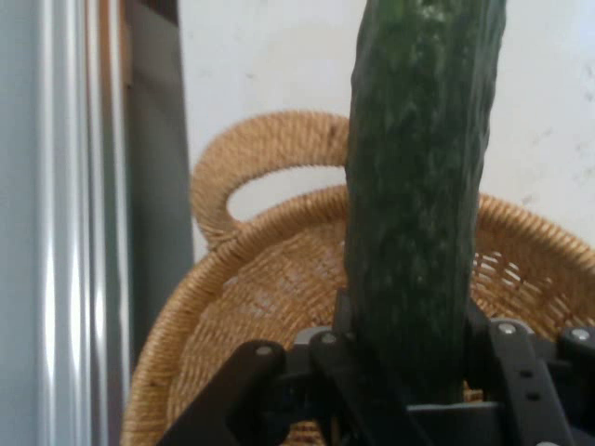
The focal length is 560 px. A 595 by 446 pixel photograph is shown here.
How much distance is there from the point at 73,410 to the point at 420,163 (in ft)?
1.502

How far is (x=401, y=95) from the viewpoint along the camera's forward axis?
0.122 metres

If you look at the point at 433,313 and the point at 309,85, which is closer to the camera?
the point at 433,313

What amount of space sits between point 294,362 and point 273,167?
0.103 m

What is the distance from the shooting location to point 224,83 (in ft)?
1.224

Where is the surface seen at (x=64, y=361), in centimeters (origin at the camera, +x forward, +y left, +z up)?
(49.4, 20.3, -12.2)

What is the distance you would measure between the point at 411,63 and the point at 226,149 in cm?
12.9

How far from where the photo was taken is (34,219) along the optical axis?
1.725 ft

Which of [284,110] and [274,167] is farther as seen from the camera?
[284,110]

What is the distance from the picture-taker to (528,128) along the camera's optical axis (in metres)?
0.289

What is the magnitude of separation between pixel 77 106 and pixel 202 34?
205 mm

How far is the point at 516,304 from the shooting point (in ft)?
0.819

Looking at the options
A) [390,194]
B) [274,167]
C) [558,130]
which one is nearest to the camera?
[390,194]

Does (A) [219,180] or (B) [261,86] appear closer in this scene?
(A) [219,180]

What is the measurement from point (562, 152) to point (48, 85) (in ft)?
1.503

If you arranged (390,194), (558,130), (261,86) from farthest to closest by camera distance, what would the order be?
(261,86), (558,130), (390,194)

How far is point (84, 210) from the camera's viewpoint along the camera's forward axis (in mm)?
516

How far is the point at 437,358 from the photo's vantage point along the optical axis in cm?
13.9

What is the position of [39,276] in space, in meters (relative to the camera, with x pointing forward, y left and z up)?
(0.515, 0.235, -0.049)

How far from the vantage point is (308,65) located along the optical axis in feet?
1.141

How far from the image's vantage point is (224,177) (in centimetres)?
23.9

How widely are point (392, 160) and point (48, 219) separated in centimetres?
46.5

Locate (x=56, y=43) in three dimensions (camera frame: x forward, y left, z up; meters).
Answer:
(0.542, 0.231, 0.171)
